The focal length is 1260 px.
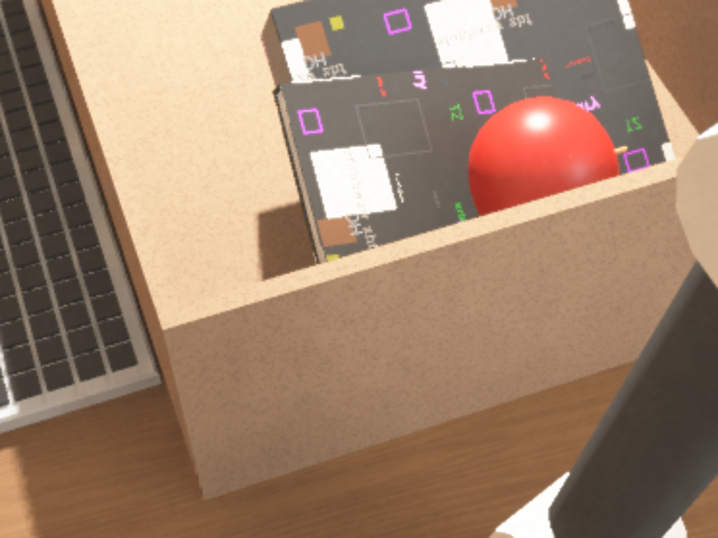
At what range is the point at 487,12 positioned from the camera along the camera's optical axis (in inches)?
29.82

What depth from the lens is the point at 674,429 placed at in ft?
1.334

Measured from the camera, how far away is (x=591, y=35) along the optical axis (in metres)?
0.768

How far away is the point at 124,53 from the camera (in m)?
0.909

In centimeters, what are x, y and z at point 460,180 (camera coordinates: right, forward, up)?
(5.6, 70.3, 4.9)

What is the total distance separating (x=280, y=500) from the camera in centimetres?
69.8

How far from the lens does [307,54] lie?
735 mm

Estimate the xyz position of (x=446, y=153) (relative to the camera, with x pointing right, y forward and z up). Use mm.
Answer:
(49, 704, 64)

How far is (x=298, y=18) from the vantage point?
0.736 meters

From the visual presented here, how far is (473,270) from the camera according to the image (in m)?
0.615

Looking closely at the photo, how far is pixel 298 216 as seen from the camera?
2.680ft

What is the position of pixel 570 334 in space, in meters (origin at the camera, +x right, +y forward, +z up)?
(0.117, 0.699, -0.036)
